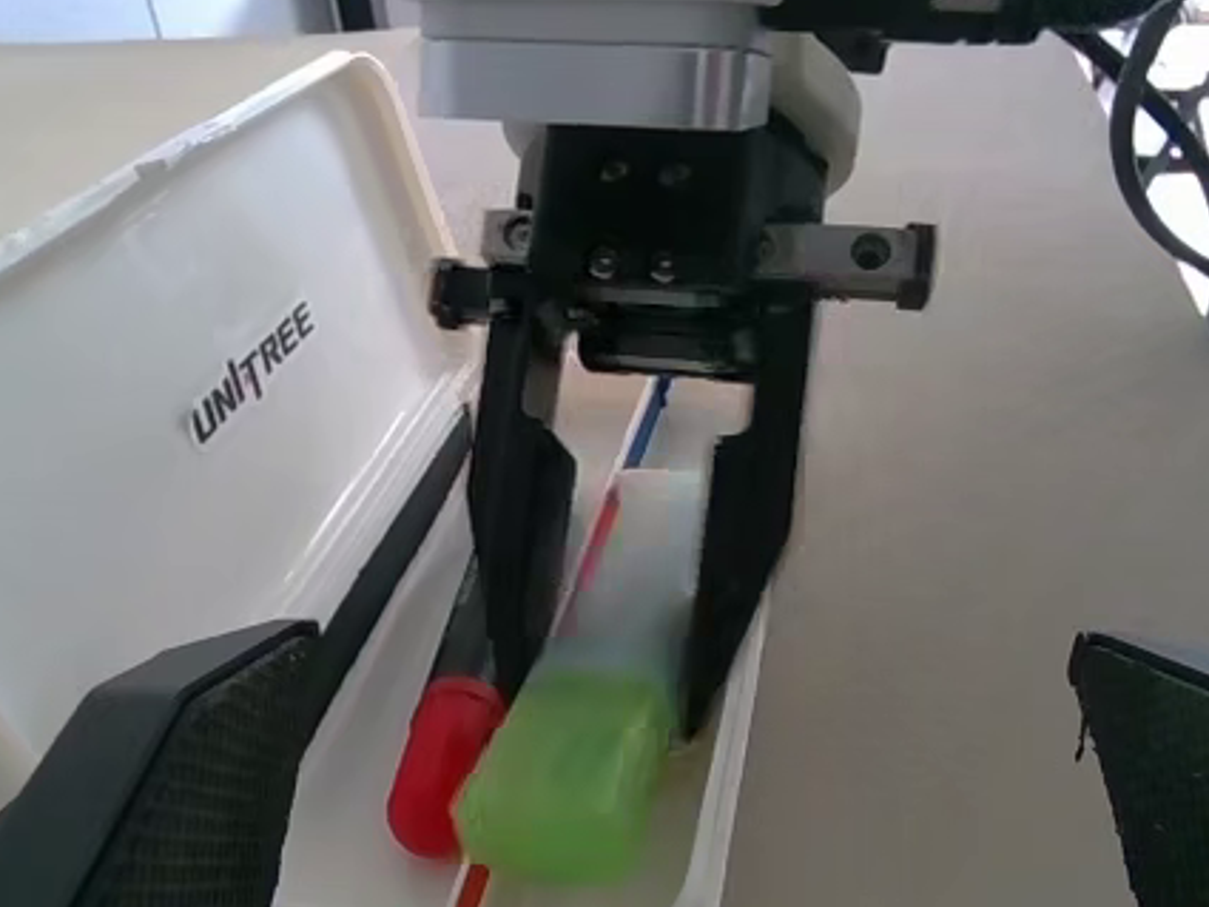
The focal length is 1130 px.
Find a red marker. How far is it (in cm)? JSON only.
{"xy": [442, 757], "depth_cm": 19.0}
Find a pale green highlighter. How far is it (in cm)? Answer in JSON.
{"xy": [561, 774], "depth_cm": 17.8}
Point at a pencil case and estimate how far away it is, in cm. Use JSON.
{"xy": [83, 419], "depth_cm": 17.7}
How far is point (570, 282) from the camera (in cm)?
19.2
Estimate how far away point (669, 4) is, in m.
0.133
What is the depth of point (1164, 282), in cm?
35.1
